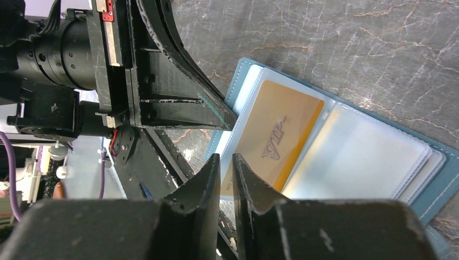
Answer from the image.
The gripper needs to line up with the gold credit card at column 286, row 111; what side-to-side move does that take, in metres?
right 0.039m
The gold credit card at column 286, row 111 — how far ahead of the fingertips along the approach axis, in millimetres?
about 27mm
